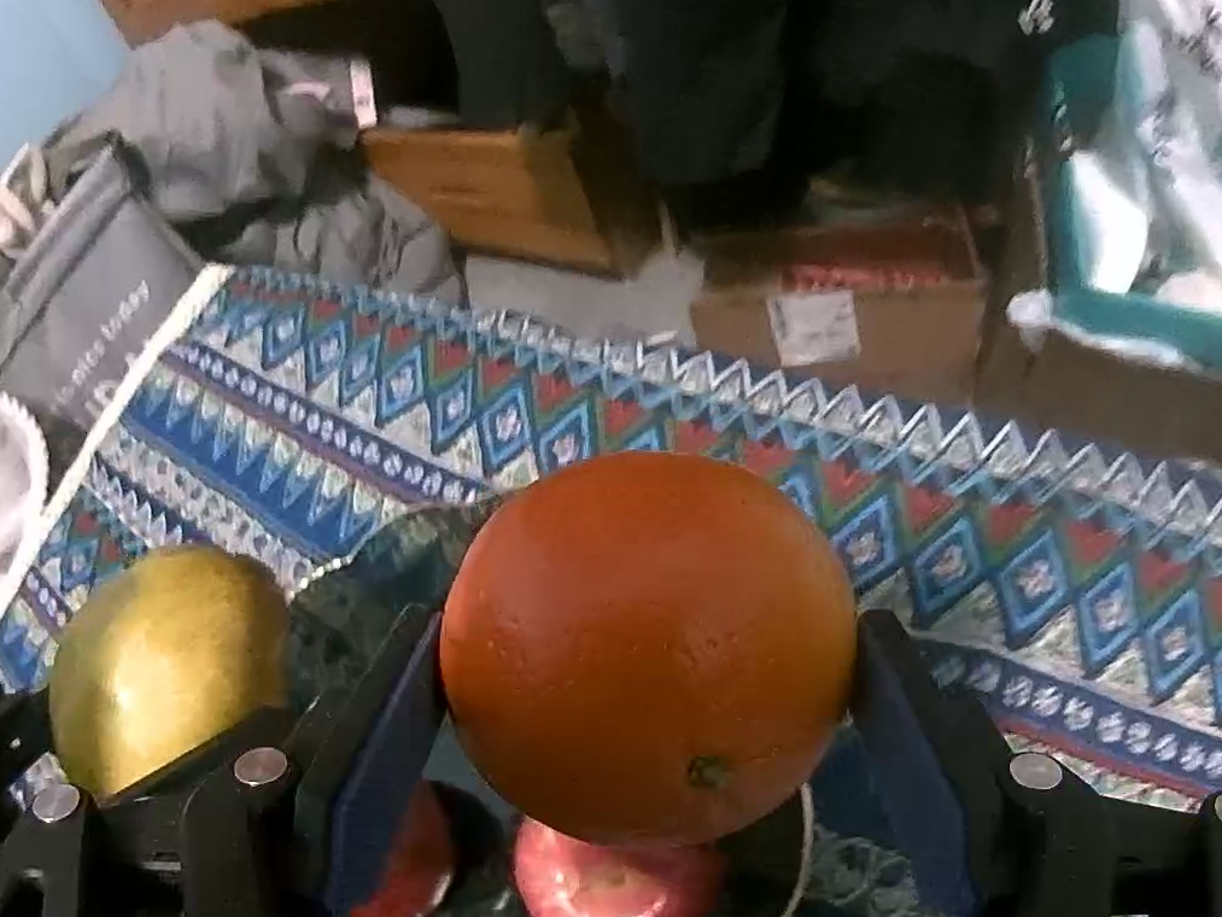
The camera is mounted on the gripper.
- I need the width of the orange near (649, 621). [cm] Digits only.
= 5.9
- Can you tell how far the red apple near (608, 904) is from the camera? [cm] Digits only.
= 19.7
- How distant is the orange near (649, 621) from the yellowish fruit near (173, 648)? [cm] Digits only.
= 12.3
